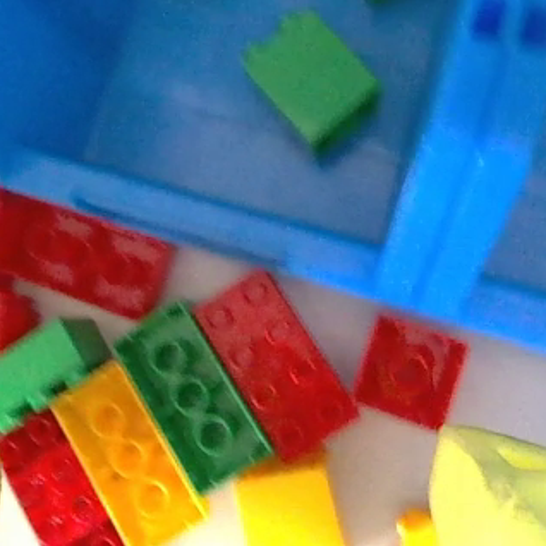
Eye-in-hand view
[request] With left and right reversed by mistake, which of the red studded plastic brick seen at <291, 388> or the green brick seen at <184, 387> would be picked as 'the one on the right'?
[reply] The green brick.
[request] After a horizontal mirror of the image, is the green brick seen at <184, 387> found to the left or right of the red studded plastic brick seen at <291, 388>?
[reply] Right.
[request] If the yellow lego seen at <143, 486> slid sideways at a constant speed, which way, right or left, would get it out of the photo sooner?
[reply] Left.
[request] If a waterline drawn on the image rose steadily from its bottom edge, which of the green brick seen at <184, 387> or the yellow lego seen at <143, 486> would it reach last?
[reply] The green brick.
